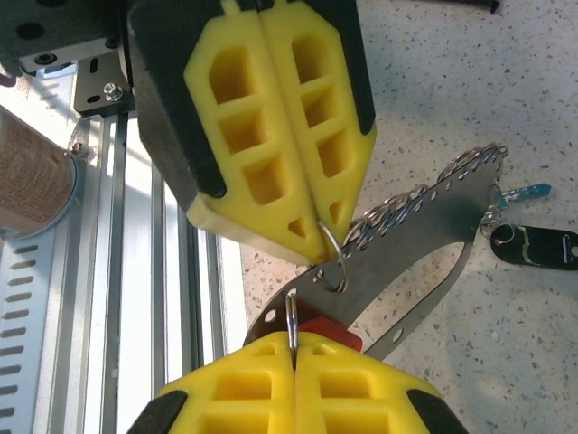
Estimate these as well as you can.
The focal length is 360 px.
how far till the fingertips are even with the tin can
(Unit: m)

The tin can is 0.137 metres ahead.

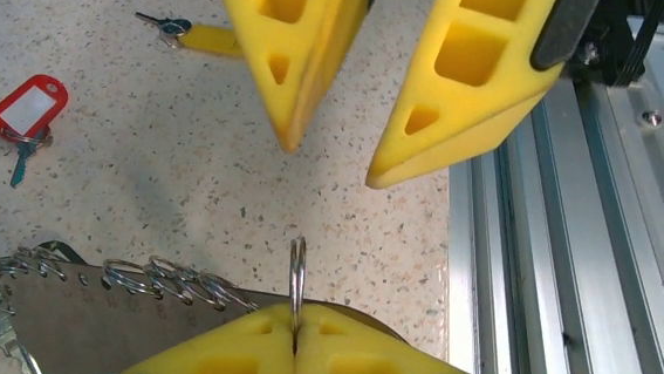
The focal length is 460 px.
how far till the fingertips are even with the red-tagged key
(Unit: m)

The red-tagged key is 0.147 metres ahead.

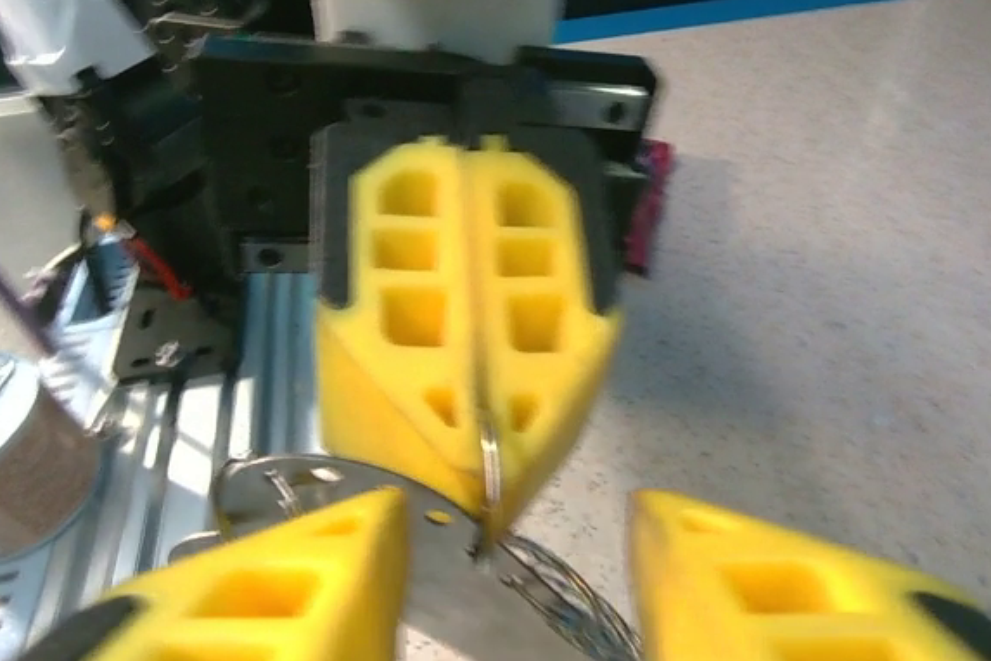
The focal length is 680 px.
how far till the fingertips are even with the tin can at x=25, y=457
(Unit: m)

The tin can at x=25, y=457 is 0.156 metres ahead.

